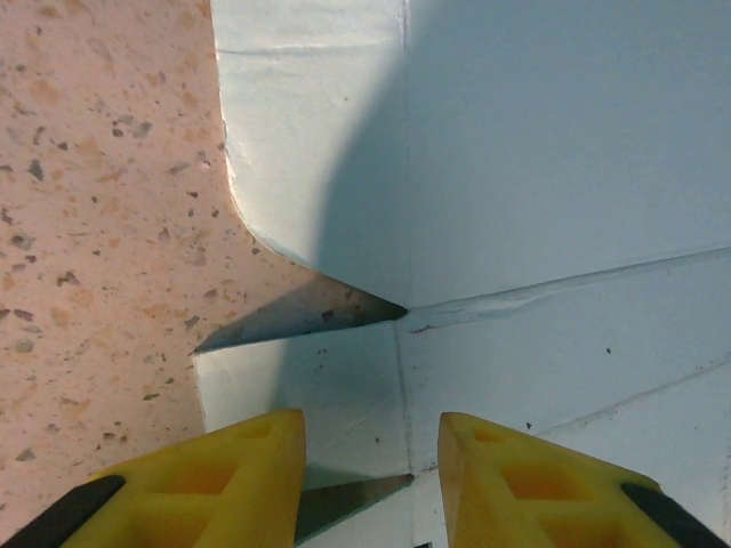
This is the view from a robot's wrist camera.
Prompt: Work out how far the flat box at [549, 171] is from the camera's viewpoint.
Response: 13 cm

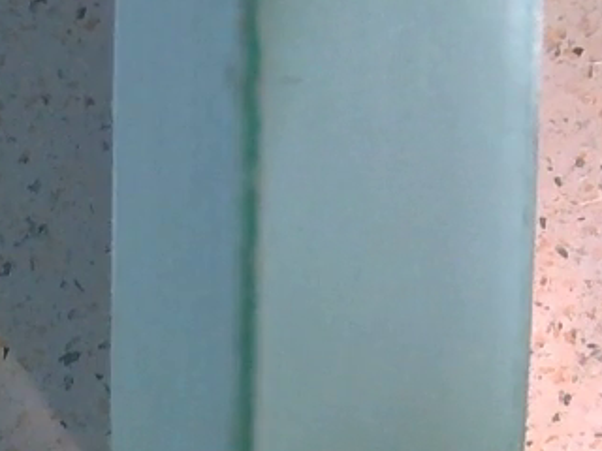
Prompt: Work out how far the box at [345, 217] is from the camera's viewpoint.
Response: 7 cm

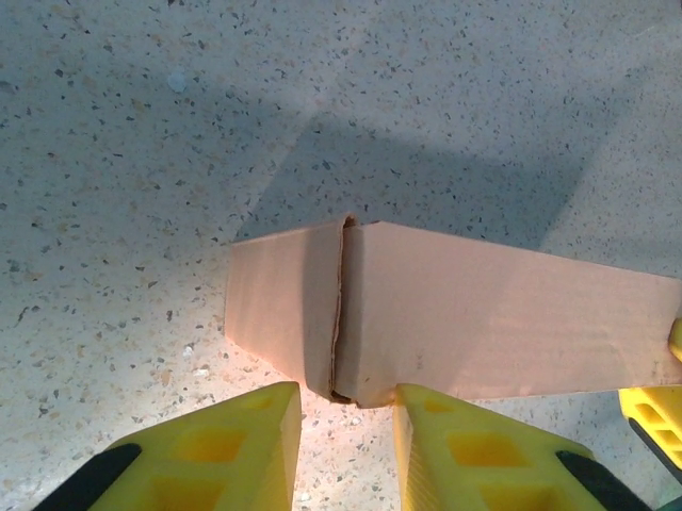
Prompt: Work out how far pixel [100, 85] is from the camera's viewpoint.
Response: 15 cm

